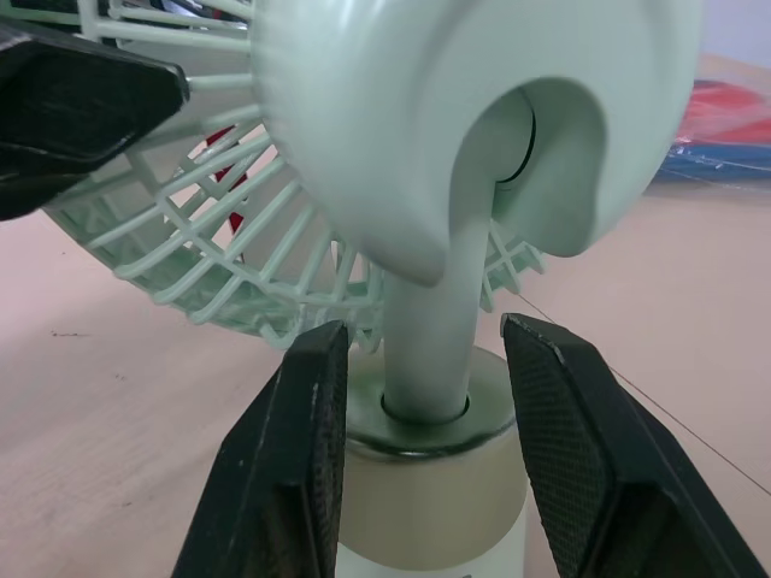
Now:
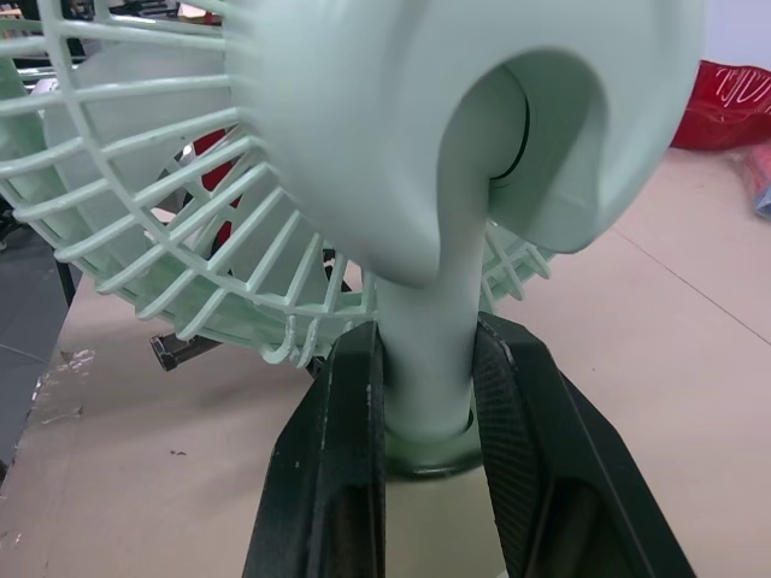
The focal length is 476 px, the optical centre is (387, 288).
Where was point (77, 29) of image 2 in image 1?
moved
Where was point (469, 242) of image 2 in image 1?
moved
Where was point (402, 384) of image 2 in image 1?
moved
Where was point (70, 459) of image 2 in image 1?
out of view
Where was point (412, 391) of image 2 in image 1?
moved
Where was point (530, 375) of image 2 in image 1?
on the gripper
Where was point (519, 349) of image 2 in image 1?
on the gripper
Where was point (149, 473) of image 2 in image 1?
out of view
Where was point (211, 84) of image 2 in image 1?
moved
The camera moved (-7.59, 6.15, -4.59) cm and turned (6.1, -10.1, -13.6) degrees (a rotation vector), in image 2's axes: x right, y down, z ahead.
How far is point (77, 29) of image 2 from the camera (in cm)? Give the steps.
In image 1: it moved, so can't triangulate
Depth ≈ 6.3 cm
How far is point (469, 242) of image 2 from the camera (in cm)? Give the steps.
In image 1: it moved, so can't triangulate
Depth ≈ 7.2 cm
